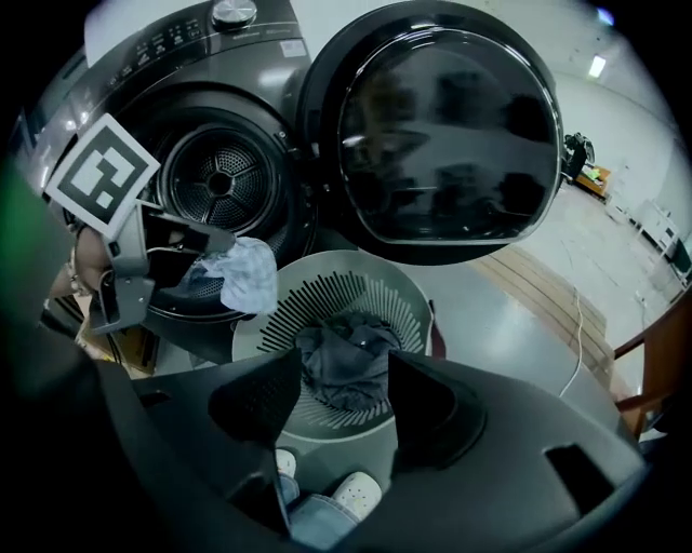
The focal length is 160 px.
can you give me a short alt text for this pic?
a fisheye view of a gripper holding a pale blue cloth at the opening of a dark front-loading laundry machine, with a basket below.

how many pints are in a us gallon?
there are 8 us pints in a us gallon.

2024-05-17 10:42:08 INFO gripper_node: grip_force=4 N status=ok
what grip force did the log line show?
the log shows a grip force of 4 n.

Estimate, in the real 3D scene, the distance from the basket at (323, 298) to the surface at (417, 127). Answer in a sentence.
They're about 0.429 meters apart.

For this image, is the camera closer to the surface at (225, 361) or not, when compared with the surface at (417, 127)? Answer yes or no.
No

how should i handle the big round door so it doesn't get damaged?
hold it by the rim and swing it gently on its hinge without leaning on it or forcing it.

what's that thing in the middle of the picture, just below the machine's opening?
it's a round, slotted laundry basket with dark fabric inside.

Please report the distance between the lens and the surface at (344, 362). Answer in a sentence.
The depth is 0.366 meters.

